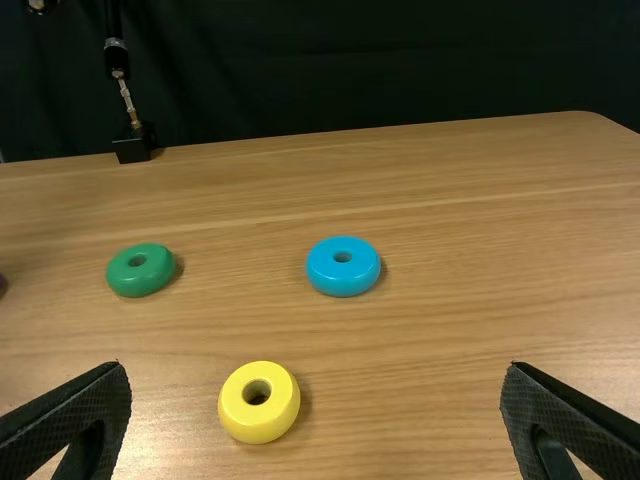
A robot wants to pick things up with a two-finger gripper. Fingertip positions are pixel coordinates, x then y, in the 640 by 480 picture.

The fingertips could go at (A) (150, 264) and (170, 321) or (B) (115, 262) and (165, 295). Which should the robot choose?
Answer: B

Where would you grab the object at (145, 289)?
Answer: [[97, 294], [186, 257]]

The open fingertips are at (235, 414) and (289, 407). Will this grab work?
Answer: No

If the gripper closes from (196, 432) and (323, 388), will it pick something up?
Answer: Yes

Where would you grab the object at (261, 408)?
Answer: [[205, 430], [315, 389]]

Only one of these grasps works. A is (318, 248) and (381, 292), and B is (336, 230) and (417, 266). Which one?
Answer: A

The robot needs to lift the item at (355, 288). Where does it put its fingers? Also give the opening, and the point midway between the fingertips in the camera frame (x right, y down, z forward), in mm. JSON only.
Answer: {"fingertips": [[295, 273], [392, 271]], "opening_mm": 83, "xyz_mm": [26, 26, 333]}

